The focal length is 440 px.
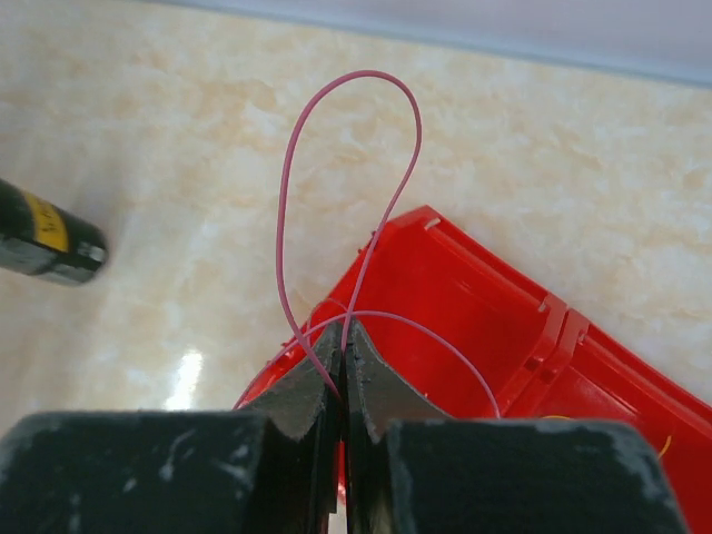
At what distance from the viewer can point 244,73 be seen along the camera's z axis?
39.9cm

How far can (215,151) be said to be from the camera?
38.3 cm

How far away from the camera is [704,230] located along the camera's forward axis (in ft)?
1.049

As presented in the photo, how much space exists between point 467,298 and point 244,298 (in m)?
0.174

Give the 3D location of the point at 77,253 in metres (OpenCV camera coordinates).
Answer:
(-0.218, -0.014, 0.337)

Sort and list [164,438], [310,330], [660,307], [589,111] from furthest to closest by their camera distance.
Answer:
1. [589,111]
2. [660,307]
3. [310,330]
4. [164,438]

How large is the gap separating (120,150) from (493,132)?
1.083 ft

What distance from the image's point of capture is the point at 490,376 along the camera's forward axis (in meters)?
0.294

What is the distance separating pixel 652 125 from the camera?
343 millimetres

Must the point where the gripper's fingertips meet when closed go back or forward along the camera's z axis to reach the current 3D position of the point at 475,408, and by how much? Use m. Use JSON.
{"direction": "forward", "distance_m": 0.137}

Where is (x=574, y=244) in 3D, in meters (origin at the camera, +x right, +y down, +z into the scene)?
(0.166, -0.020, 0.328)

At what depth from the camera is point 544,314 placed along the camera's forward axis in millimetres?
268

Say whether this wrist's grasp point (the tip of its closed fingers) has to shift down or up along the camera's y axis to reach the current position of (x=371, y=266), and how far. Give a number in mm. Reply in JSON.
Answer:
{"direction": "up", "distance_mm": 23}

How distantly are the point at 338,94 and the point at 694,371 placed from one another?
13.64 inches

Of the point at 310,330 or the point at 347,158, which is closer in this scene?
the point at 310,330

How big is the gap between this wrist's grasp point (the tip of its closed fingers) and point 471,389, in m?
0.187

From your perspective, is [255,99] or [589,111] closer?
[589,111]

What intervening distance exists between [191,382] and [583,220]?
327 millimetres

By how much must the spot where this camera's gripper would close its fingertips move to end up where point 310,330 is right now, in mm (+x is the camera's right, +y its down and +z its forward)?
(-23, 15, 106)

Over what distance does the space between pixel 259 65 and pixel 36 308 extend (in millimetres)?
290

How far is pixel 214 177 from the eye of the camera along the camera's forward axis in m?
0.377

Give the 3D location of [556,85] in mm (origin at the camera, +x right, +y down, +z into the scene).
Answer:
(168, -155, 360)

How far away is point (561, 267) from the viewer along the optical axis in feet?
1.067

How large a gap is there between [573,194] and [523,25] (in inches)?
5.93

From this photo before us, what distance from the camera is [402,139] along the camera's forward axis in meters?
0.365

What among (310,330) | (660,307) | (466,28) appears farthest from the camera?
(466,28)

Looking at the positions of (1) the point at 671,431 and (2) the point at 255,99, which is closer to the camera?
(1) the point at 671,431
